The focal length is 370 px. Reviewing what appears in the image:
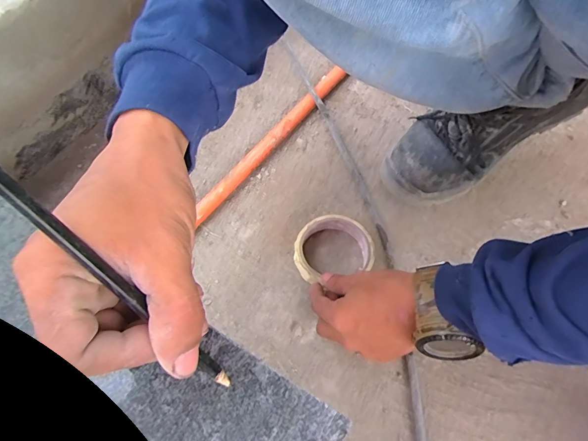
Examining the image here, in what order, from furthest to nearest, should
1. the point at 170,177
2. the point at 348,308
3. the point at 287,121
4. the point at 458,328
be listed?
the point at 287,121 > the point at 348,308 > the point at 458,328 > the point at 170,177

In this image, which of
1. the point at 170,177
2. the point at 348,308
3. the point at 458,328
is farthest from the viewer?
the point at 348,308

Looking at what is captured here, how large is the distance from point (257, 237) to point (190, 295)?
1.028 ft

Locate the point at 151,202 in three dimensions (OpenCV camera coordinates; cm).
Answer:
(-6.2, -0.8, 15.3)

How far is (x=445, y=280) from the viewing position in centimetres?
30.2

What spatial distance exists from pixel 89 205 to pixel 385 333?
0.881 ft

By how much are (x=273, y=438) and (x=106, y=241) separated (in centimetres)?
12.4

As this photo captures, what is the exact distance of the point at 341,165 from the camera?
1.709 feet

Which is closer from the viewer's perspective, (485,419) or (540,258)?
(540,258)

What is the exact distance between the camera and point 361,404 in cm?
38.7

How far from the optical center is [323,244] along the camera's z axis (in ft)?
1.523

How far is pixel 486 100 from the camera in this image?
0.327 metres

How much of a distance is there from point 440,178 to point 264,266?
235 mm

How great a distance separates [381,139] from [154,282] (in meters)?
0.465

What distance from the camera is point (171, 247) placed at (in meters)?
0.150

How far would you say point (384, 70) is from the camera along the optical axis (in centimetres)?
26.9

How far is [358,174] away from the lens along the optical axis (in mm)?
508

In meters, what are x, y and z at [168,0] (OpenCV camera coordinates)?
(-0.076, -0.133, 0.215)

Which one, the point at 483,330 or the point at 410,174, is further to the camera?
the point at 410,174

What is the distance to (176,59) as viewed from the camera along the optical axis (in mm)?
189

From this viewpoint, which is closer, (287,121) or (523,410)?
(523,410)

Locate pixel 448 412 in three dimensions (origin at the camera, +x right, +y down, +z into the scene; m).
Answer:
(0.156, 0.196, 0.393)

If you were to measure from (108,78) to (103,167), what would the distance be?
0.409m
